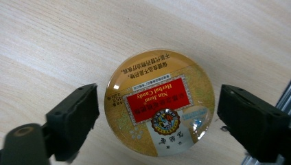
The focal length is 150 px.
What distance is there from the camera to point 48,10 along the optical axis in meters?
0.11

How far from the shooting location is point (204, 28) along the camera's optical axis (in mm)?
111

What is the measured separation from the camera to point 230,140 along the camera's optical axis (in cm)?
12.2

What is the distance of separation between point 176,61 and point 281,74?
0.09 meters

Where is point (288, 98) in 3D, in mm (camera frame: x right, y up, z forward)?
(113, -13, 117)

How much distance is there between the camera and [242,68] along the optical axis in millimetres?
114

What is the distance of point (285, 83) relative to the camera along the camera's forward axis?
116mm

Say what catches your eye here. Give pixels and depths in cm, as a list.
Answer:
- round gold candy tin [160,103]: 9.5 cm

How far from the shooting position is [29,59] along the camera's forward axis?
0.377 ft

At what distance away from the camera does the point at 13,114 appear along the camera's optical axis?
121 millimetres

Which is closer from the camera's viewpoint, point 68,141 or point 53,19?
point 68,141

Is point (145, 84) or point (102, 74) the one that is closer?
point (145, 84)

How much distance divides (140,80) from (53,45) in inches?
2.96

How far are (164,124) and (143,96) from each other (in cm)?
2.3

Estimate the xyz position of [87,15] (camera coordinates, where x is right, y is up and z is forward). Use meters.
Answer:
(-0.043, 0.050, 0.110)

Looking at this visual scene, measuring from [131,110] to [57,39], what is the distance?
0.258 ft

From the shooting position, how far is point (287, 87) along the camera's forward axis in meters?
0.12

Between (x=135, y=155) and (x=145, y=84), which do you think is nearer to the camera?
(x=145, y=84)
